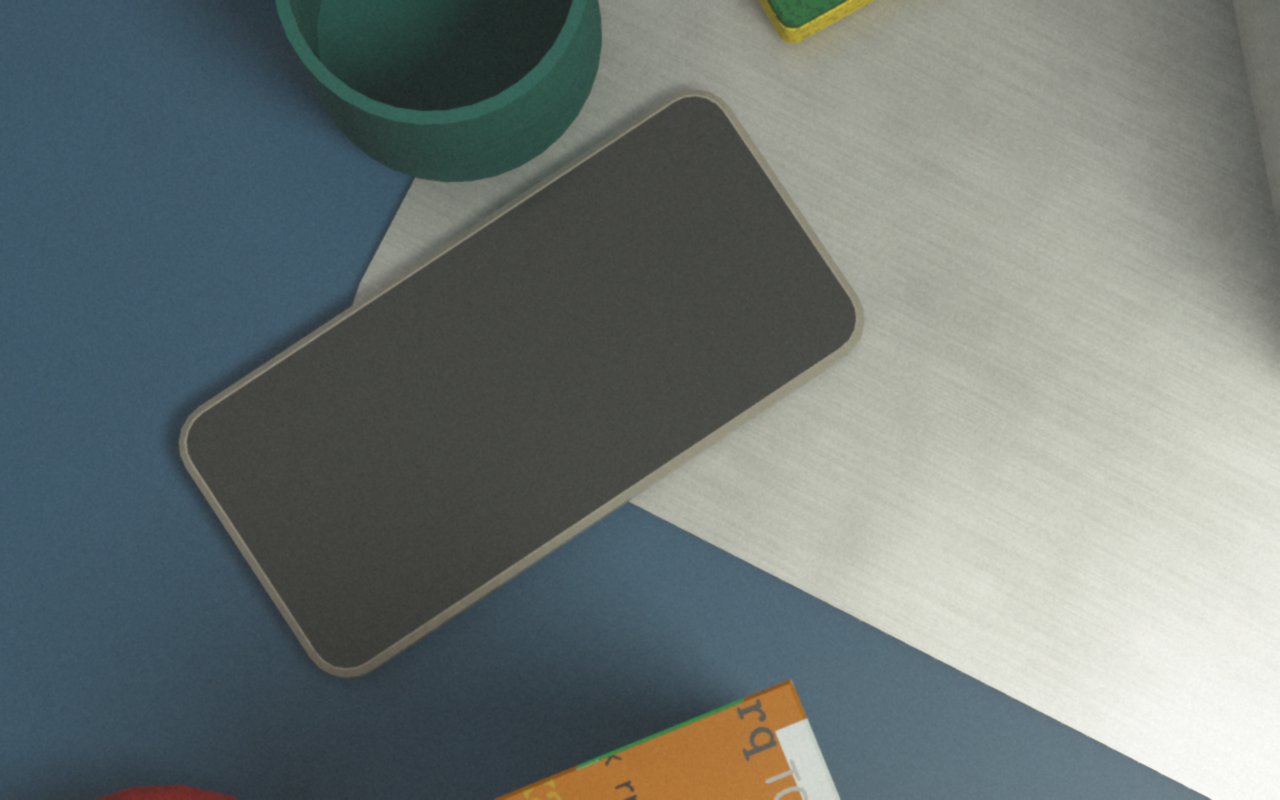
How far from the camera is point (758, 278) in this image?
3.459 feet

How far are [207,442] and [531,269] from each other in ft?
0.28

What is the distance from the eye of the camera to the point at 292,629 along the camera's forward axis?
3.441 ft

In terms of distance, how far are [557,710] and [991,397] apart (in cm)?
12.6

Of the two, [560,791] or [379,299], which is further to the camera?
[379,299]

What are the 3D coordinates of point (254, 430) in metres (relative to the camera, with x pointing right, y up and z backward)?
(-0.090, -0.007, -1.053)

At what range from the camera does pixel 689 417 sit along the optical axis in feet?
3.45

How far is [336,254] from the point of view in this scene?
3.506 feet

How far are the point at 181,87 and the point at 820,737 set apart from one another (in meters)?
0.22

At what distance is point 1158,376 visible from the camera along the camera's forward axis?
1.06 meters

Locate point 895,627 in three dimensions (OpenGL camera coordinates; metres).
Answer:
(0.060, -0.053, -1.052)

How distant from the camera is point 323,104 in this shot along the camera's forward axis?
1.06 metres

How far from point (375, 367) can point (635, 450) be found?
0.06m

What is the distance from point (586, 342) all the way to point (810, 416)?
0.06 meters

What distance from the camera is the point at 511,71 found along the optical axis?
1.07 metres

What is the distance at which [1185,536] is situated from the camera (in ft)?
3.46

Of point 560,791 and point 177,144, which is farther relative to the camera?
point 177,144

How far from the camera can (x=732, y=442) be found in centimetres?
105.8

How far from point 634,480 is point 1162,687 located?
0.435 ft

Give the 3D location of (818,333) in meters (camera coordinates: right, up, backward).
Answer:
(0.042, 0.016, -1.052)
